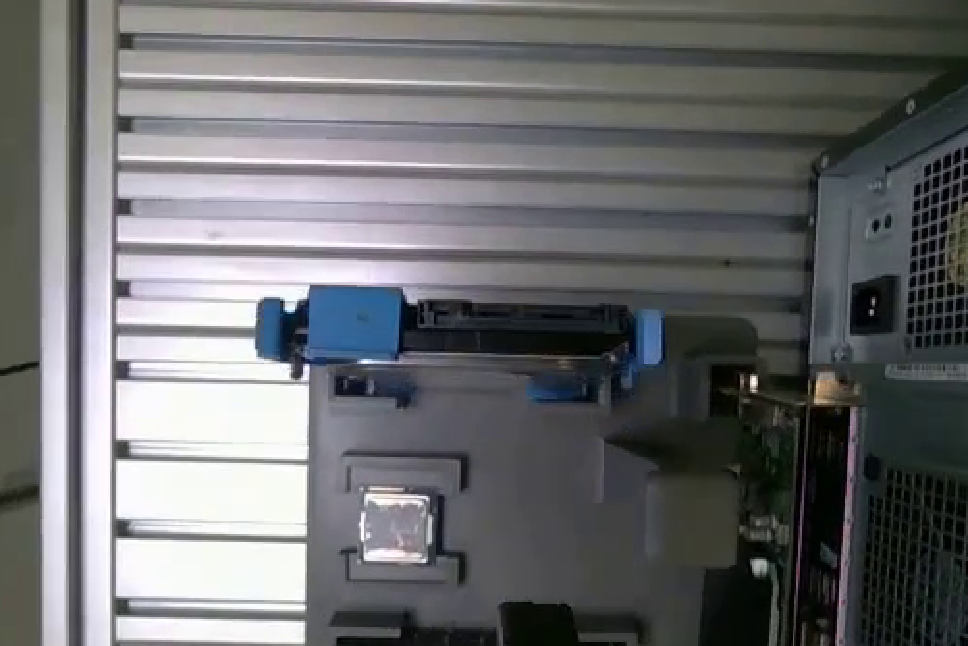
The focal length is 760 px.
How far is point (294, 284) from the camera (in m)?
0.370
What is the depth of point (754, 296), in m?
0.373
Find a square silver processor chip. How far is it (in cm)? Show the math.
Position in the image: (396, 517)
Edges: (396, 490), (396, 564)
Size in the image = 564 - 490 = 74 px
Physical size ≈ 3.5 cm
Depth = focal length × physical size / size in the image = 760 × 3.5 / 74 = 35.9 cm
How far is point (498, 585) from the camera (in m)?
0.369
